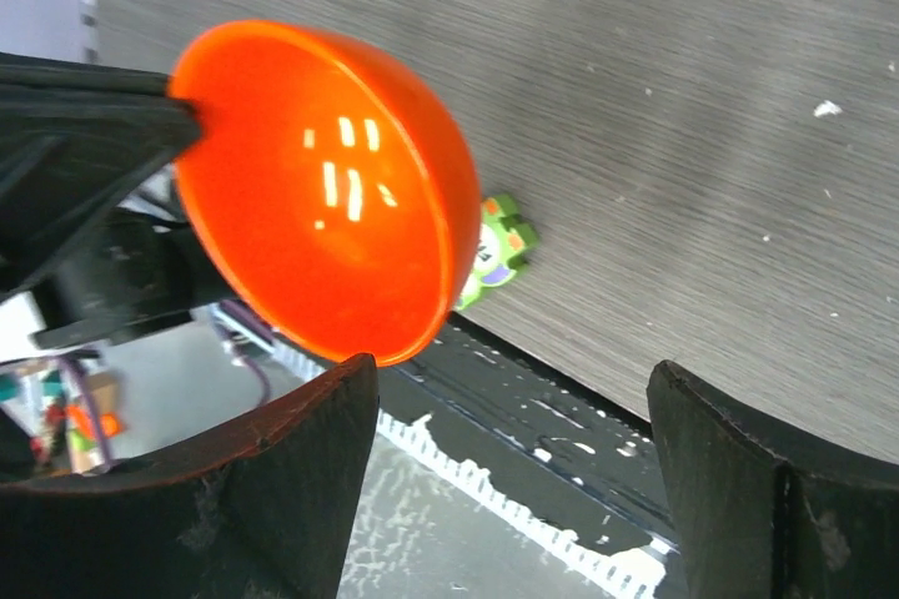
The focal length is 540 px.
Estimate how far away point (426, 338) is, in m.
0.168
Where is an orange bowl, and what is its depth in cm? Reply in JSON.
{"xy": [329, 181], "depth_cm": 19.8}
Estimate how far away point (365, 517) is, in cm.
48.4
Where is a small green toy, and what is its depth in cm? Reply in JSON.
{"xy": [508, 236], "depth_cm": 31.6}
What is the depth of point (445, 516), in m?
0.432
